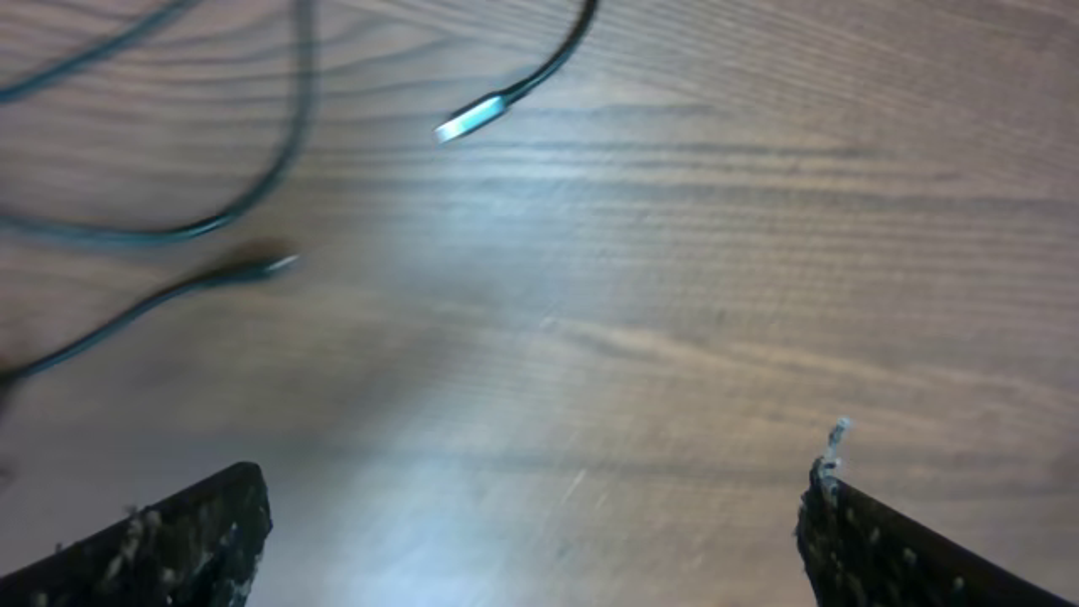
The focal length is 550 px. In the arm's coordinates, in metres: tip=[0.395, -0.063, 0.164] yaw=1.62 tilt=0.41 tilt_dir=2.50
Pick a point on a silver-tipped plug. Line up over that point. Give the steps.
Silver-tipped plug: at (481, 112)
Going straight down, the gripper lands at: (442, 323)
Error right in the picture: about 0.019 m
Error up in the picture: about 0.099 m
Picture right, in the arm's axes = (cos(yaw), sin(yaw)) = (cos(1.62), sin(1.62)) = (-0.049, 0.999)
Picture up, in the arm's axes = (-sin(yaw), cos(yaw)) = (-0.999, -0.049)
Move = error right * picture right + error up * picture up = 0.019 * (-0.049, 0.999) + 0.099 * (-0.999, -0.049) = (-0.100, 0.014) m
New position = tip + move = (0.395, -0.063) + (-0.100, 0.014) = (0.295, -0.049) m
Distance to move = sqrt((-0.100)^2 + 0.014^2) = 0.101 m
Lined up before the move (within 0.02 m)? 0.101 >= 0.02, so no
